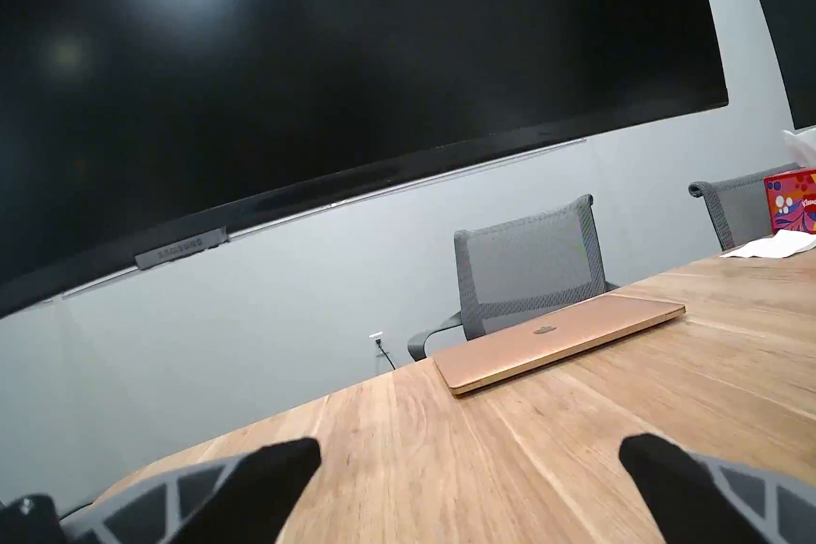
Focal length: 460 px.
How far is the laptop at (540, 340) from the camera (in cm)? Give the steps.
Physical size ≈ 30.9 cm
Endpoints: (441, 375), (656, 300)
Size in pixels = √((656 − 441)² + (375 − 300)²) = 228 px
Distance from the camera = focal length × physical size ÷ size in pixels = 460 × 30.9 ÷ 228 = 62.3 cm
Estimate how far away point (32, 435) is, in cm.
179.7
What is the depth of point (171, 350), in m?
2.228
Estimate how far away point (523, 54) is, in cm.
27.7
